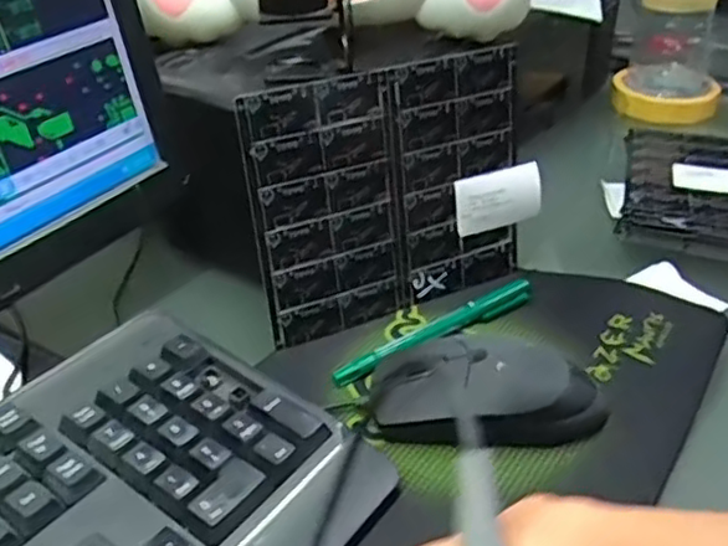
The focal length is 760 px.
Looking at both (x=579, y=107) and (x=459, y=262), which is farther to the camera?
(x=579, y=107)

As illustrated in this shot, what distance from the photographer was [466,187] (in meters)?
0.45

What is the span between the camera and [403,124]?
41.2 cm

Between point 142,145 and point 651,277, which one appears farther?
point 651,277

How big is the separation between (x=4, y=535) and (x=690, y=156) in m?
0.50

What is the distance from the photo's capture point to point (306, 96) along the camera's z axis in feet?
1.25

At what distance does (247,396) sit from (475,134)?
19.8 cm

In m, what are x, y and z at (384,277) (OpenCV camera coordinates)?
(0.012, 0.003, 0.443)

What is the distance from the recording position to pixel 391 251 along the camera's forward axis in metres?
0.44

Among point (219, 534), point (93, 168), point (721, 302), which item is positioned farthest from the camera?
point (721, 302)

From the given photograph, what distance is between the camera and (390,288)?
448 millimetres

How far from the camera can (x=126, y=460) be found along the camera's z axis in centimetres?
31.6

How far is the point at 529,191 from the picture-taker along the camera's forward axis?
0.46m

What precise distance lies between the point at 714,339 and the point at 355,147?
0.716 feet

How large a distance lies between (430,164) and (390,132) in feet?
0.11

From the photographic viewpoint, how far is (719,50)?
0.91m

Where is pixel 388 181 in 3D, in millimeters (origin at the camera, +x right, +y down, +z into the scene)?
(13, -50, 421)

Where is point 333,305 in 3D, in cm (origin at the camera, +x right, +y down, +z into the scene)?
(-1.7, 1.9, 43.3)

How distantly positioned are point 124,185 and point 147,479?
6.77 inches

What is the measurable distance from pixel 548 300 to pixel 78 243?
27.2 centimetres

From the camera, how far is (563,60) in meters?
0.67

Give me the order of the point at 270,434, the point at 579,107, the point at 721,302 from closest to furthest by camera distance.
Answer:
the point at 270,434 < the point at 721,302 < the point at 579,107
